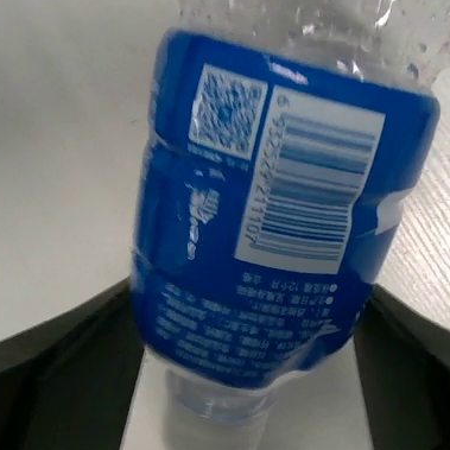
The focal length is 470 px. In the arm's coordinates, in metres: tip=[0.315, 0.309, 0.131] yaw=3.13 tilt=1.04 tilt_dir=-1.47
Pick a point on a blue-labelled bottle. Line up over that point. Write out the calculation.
Blue-labelled bottle: at (295, 107)
Where the gripper would land: (250, 284)
Offset right in the picture ≈ 0.022 m
Offset up in the picture ≈ 0.033 m
Picture right, in the arm's axes = (cos(yaw), sin(yaw)) = (cos(3.13), sin(3.13)) = (-1.000, 0.012)
Picture up, in the arm's axes = (-sin(yaw), cos(yaw)) = (-0.012, -1.000)
Move = offset right * picture right + offset up * picture up = 0.022 * (-1.000, 0.012) + 0.033 * (-0.012, -1.000) = (-0.022, -0.033) m
New position = tip + move = (0.315, 0.309) + (-0.022, -0.033) = (0.293, 0.276) m
Distance to move = sqrt((-0.022)^2 + (-0.033)^2) = 0.040 m
Lined up before moving (within 0.02 m)? 0.040 >= 0.02, so no
